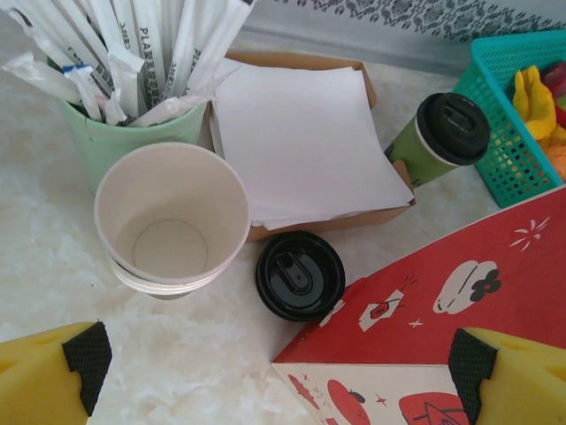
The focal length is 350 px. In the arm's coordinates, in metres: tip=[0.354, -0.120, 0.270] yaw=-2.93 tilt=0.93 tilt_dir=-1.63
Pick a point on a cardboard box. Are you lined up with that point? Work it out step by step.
Cardboard box: pixel (294, 61)
Spot straight below the gripper: (184, 363)
Error right in the image ≈ 0.087 m
Error up in the image ≈ 0.337 m
Image right, in the arm's axes = (cos(yaw), sin(yaw)) = (cos(-2.93), sin(-2.93)) = (-0.978, -0.210)
Image up, in the arm's axes = (-sin(yaw), cos(yaw)) = (0.210, -0.978)
Move = error right × image right + error up × image up = 0.087 × (-0.978, -0.210) + 0.337 × (0.210, -0.978) = (-0.014, -0.348) m
New position = tip + move = (0.354, -0.120) + (-0.014, -0.348) = (0.340, -0.468) m
Distance to move = √((-0.014)² + (-0.348)²) = 0.348 m
Lined up (within 0.02 m)? 0.348 ≥ 0.02, so no
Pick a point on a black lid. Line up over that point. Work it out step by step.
Black lid: pixel (299, 270)
Spot straight below the gripper: (184, 363)
Error right in the image ≈ 0.104 m
Error up in the image ≈ 0.090 m
Image right, in the arm's axes = (cos(yaw), sin(yaw)) = (cos(-2.93), sin(-2.93)) = (-0.978, -0.210)
Image up, in the arm's axes = (-sin(yaw), cos(yaw)) = (0.210, -0.978)
Move = error right × image right + error up × image up = 0.104 × (-0.978, -0.210) + 0.090 × (0.210, -0.978) = (-0.083, -0.110) m
New position = tip + move = (0.354, -0.120) + (-0.083, -0.110) = (0.271, -0.230) m
Distance to move = √((-0.083)² + (-0.110)²) = 0.138 m
Already lined up (within 0.02 m)? 0.138 ≥ 0.02, so no
